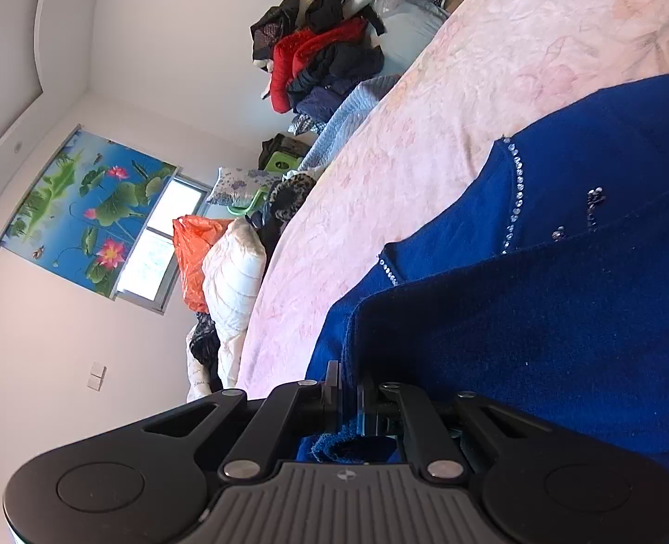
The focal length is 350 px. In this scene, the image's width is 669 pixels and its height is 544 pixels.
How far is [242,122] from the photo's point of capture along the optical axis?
2750 millimetres

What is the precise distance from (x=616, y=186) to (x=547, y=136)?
0.078 m

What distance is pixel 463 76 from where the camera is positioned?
36.1 cm

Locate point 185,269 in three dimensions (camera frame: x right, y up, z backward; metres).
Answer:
(-0.620, 0.016, -1.352)

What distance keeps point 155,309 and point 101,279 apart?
473mm

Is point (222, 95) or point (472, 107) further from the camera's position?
point (222, 95)

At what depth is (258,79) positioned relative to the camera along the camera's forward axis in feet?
7.703

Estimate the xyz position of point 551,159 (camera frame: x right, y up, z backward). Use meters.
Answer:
(0.145, 0.078, -0.193)

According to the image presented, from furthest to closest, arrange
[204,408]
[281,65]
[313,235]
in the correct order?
[281,65] → [313,235] → [204,408]

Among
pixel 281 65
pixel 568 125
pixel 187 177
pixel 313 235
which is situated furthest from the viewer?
pixel 187 177

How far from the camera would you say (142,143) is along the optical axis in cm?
257.2

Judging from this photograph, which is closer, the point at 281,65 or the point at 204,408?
the point at 204,408

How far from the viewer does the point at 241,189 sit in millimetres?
2389

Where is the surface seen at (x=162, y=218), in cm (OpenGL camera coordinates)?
(-135.8, 43.2, -248.6)

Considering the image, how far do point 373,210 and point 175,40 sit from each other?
8.865 feet

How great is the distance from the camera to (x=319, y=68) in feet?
4.912

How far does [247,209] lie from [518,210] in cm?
228.8

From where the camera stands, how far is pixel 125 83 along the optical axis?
240.9 cm

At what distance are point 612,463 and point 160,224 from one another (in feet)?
9.285

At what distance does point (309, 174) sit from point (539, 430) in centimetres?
97.8

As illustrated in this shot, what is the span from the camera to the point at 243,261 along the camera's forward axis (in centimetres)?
92.8

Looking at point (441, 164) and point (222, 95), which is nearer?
point (441, 164)

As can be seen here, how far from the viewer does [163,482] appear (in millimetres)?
48
